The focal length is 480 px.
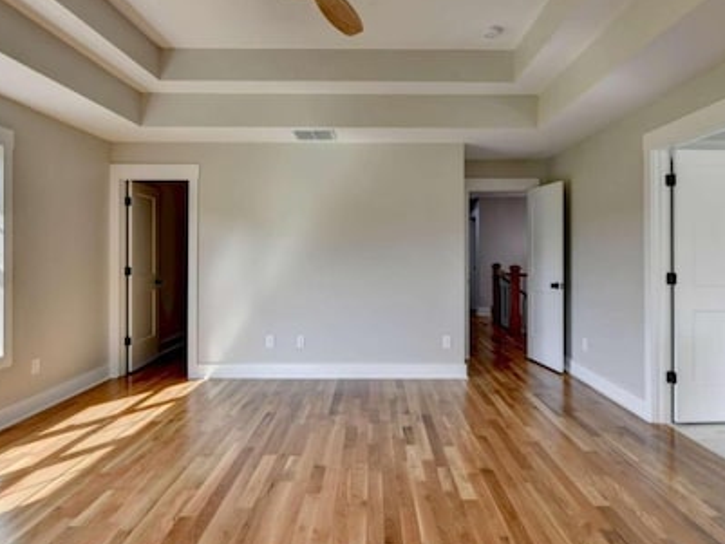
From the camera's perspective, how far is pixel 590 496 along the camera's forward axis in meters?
2.62

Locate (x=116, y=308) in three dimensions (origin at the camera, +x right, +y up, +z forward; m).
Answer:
(-2.52, -0.35, 5.11)

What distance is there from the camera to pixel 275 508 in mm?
2560

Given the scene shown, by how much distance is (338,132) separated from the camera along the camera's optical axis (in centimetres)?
455

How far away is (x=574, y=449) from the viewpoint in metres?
3.22

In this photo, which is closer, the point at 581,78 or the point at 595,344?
the point at 581,78

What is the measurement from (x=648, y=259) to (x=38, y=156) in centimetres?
490

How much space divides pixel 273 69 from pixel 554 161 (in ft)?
11.1

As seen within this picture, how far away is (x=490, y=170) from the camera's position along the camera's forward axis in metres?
5.73

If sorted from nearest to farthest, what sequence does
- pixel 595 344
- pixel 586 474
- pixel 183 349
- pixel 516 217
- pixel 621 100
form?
pixel 586 474, pixel 621 100, pixel 595 344, pixel 183 349, pixel 516 217

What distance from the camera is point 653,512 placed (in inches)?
96.7

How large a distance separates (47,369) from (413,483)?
10.7ft

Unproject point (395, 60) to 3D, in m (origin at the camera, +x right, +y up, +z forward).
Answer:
(0.28, 1.78, 3.89)

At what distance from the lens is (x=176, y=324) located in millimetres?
6618

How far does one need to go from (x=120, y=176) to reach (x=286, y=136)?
1.81m

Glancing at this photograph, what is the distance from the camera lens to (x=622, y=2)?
8.32 feet

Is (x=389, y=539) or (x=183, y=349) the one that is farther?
(x=183, y=349)

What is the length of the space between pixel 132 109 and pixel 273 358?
268 cm

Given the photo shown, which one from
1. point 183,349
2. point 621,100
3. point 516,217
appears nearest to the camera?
point 621,100

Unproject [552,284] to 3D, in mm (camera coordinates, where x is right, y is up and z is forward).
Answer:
(2068, -119, 5205)

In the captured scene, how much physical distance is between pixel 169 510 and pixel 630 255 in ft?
12.1

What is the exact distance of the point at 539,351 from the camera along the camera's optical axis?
5.56 metres

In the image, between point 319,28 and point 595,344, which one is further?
point 595,344
